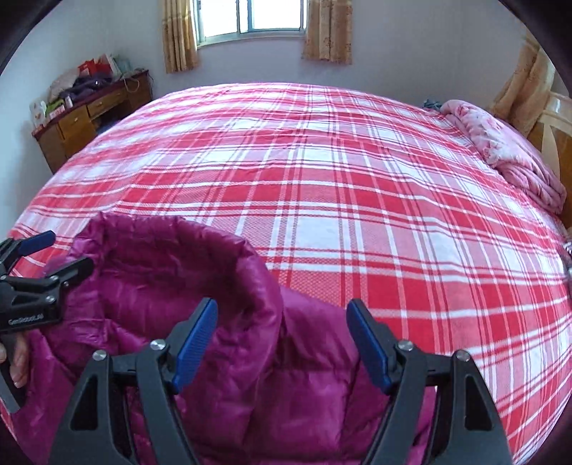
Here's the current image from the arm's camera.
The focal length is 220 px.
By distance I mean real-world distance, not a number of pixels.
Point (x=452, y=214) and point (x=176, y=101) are one hundred centimetres apart.
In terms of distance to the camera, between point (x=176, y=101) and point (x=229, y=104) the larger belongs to point (x=176, y=101).
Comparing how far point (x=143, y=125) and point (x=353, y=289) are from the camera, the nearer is point (x=353, y=289).
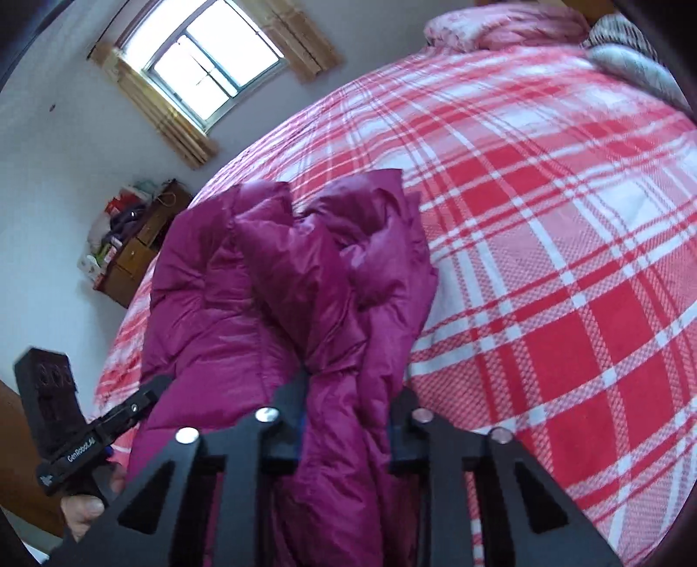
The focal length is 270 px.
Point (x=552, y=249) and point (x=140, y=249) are two hundred thirty-one centimetres apart.
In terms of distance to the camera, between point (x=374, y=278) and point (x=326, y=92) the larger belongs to point (x=326, y=92).
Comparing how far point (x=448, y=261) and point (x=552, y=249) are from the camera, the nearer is point (x=552, y=249).
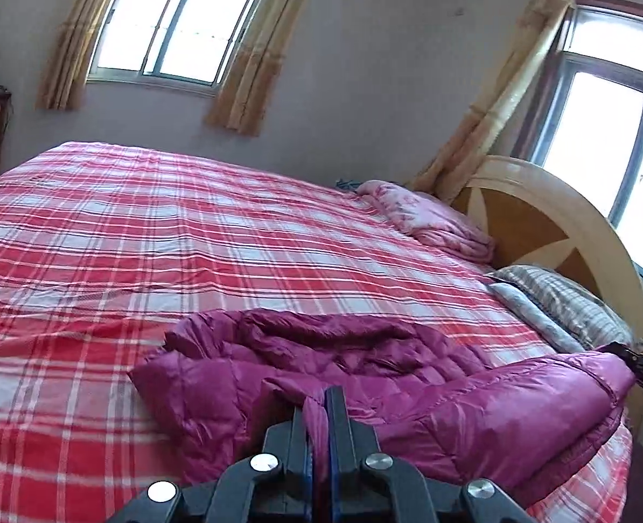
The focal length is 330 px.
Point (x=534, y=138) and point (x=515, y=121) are fourteen centimetres apart.
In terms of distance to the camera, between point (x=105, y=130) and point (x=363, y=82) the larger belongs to point (x=363, y=82).
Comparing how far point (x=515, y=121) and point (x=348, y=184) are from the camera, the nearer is point (x=515, y=121).
